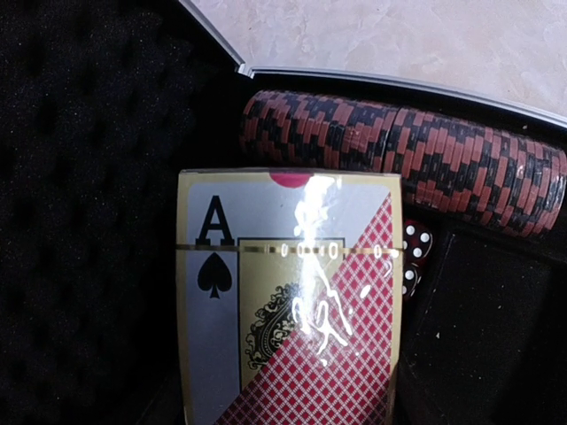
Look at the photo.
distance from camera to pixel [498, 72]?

About 12.7 cm.

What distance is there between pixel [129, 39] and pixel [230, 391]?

About 13.1 cm.

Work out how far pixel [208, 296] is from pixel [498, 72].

About 17.2 cm.

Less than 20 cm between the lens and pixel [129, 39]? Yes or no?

Yes.

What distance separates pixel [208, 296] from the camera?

About 8.0 cm.

